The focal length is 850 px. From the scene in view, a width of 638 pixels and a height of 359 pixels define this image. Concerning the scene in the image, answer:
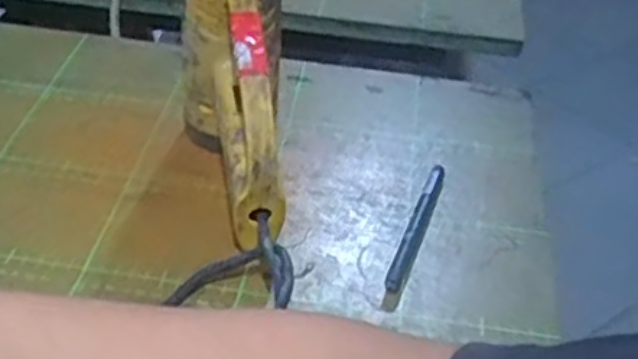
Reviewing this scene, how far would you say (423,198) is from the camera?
615 millimetres

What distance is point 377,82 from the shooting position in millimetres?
763

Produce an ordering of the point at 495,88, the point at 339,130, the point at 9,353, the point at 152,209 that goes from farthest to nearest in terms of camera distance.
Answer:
the point at 495,88 → the point at 339,130 → the point at 152,209 → the point at 9,353

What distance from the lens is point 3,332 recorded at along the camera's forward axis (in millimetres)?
293

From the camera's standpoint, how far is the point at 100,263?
1.789 ft

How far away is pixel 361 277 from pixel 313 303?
0.131ft

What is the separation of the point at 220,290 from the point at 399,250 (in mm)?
125

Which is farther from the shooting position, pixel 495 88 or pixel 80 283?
pixel 495 88

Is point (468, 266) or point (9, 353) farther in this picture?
point (468, 266)

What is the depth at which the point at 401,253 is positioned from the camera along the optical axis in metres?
0.564

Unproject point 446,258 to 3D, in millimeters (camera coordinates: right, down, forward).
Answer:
(87, 54, 578)

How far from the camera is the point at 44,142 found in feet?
2.131

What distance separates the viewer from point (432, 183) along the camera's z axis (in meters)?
0.626

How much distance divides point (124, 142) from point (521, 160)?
317mm

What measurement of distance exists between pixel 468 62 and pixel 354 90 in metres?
0.166

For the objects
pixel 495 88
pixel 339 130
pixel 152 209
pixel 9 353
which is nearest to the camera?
pixel 9 353

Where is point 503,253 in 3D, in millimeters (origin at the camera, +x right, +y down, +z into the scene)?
(126, 51, 584)

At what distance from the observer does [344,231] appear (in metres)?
0.595

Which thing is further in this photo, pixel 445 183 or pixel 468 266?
pixel 445 183

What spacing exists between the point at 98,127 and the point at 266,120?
21.0cm

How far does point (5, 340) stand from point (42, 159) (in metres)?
0.367

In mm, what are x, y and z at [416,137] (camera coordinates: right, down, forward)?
(79, -34, 696)

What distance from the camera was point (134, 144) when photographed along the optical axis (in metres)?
0.652
